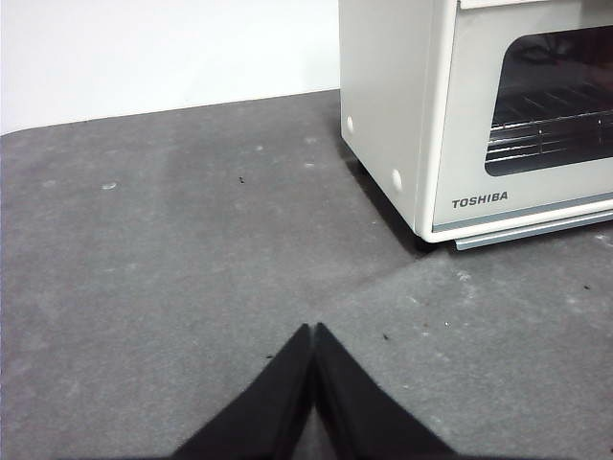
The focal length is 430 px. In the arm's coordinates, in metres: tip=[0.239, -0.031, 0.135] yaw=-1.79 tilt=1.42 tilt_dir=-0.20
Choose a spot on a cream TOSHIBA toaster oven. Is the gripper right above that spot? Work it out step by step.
Cream TOSHIBA toaster oven: at (477, 101)
Spot straight below the gripper: below the picture
Offset right in the picture ≈ 0.096 m
Offset up in the picture ≈ 0.168 m
Picture right, in the arm's axes = (cos(yaw), sin(yaw)) = (cos(-1.79), sin(-1.79)) = (-0.217, -0.976)
Picture up, in the arm's axes = (-sin(yaw), cos(yaw)) = (0.976, -0.217)
Move = offset right · picture right + offset up · picture up = 0.096 · (-0.217, -0.976) + 0.168 · (0.976, -0.217) = (0.143, -0.130) m
Target = tip + move = (0.239, -0.031) + (0.143, -0.130) = (0.382, -0.161) m
Length of the move = √(0.143² + (-0.130)²) = 0.193 m
Lined up (within 0.02 m)? 0.193 ≥ 0.02, so no
